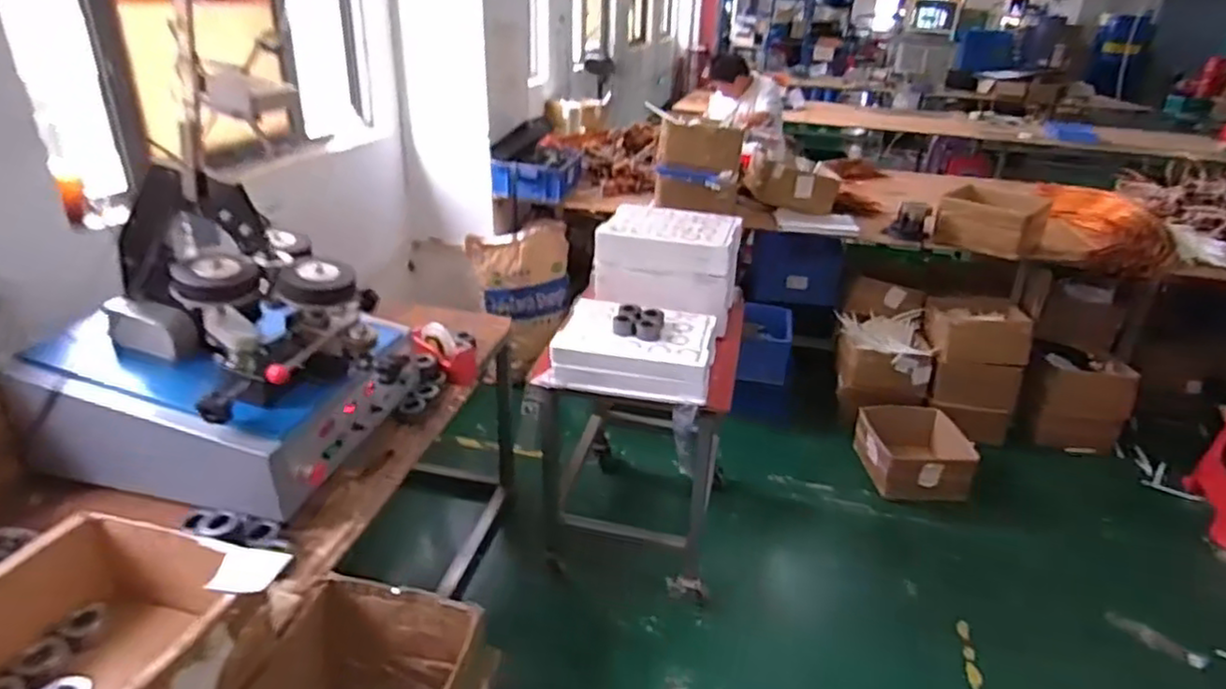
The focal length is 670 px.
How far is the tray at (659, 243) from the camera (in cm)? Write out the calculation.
Opposite edges: (595, 231), (737, 250)
Physical span ≈ 42.2 cm
Span in the image = √((737 - 595)² + (250 - 231)²) = 143 px
Distance from the camera = focal length × physical span / span in the image = 670 × 42.2 / 143 = 197.7 cm
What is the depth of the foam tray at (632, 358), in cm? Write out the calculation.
Opposite edges: (551, 340), (712, 363)
Physical span ≈ 41.9 cm
Span in the image = √((712 - 551)² + (363 - 340)²) = 163 px
Distance from the camera = focal length × physical span / span in the image = 670 × 41.9 / 163 = 172.2 cm
